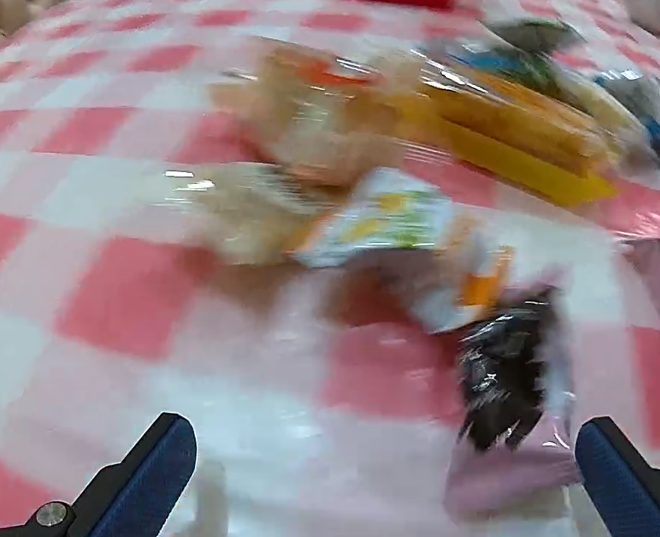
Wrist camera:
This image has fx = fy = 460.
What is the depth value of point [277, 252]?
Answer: Point [277, 252] sits about 16.4 centimeters away.
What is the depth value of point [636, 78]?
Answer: Point [636, 78] sits about 23.8 centimeters away.
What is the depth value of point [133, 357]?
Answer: Point [133, 357] sits about 15.2 centimeters away.
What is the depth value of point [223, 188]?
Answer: Point [223, 188] sits about 17.9 centimeters away.
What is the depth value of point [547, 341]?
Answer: Point [547, 341] sits about 12.9 centimeters away.
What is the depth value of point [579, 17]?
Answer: Point [579, 17] sits about 49.7 centimeters away.
